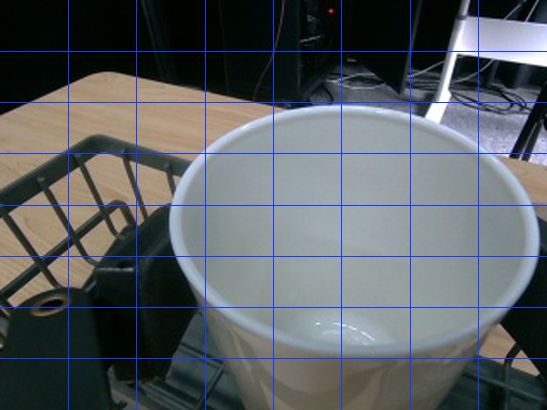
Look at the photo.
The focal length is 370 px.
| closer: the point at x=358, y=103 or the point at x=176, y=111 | point at x=176, y=111 |
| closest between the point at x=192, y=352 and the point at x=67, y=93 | point at x=192, y=352 |
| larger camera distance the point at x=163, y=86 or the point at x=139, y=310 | point at x=163, y=86 |
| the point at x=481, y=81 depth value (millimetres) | 1787 |
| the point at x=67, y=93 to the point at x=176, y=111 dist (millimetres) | 157 |
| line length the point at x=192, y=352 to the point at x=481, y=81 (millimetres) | 2058 |
